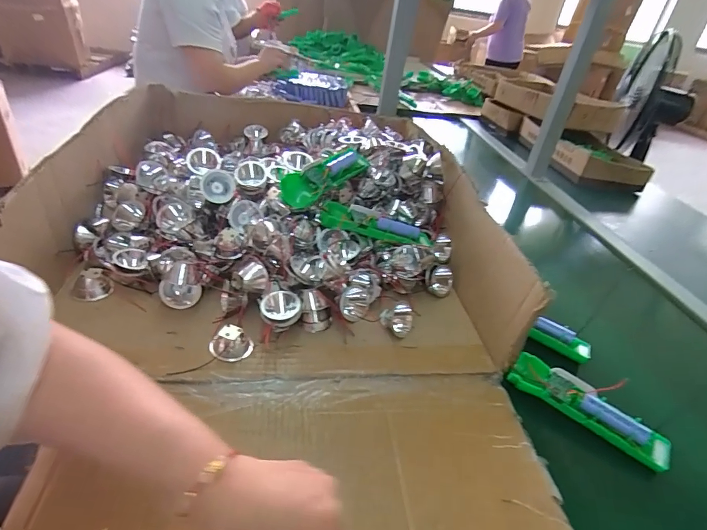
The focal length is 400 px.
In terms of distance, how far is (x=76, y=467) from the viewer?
30.8cm

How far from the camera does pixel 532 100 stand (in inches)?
44.05

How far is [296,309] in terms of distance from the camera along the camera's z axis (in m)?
0.45

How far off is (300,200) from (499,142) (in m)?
0.88

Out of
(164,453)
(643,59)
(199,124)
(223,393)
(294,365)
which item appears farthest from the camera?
(643,59)

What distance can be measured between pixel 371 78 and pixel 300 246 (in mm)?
1050

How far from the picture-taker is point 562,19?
225.7cm

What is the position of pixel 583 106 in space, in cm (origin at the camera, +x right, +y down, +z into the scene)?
(56.0, -38.4, 97.9)

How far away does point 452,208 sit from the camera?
569 millimetres

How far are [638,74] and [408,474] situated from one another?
4.303 feet

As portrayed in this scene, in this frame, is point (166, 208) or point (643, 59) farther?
point (643, 59)

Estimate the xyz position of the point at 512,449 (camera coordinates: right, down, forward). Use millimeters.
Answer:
(151, 176, 381)

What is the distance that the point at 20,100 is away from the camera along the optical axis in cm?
174.5

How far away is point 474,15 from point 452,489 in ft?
7.94

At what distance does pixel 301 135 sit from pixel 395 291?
1.078ft

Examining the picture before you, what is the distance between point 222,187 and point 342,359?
266mm

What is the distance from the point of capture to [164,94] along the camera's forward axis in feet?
2.12

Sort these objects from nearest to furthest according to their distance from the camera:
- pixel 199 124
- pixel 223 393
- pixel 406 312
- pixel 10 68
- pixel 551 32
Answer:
pixel 223 393, pixel 406 312, pixel 199 124, pixel 10 68, pixel 551 32

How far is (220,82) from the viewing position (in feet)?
3.10

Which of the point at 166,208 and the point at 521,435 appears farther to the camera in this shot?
the point at 166,208

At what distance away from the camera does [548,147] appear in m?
0.93

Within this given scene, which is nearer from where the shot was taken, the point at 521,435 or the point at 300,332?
the point at 521,435

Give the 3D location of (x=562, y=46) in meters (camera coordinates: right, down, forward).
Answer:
(1.232, -1.289, 2.374)
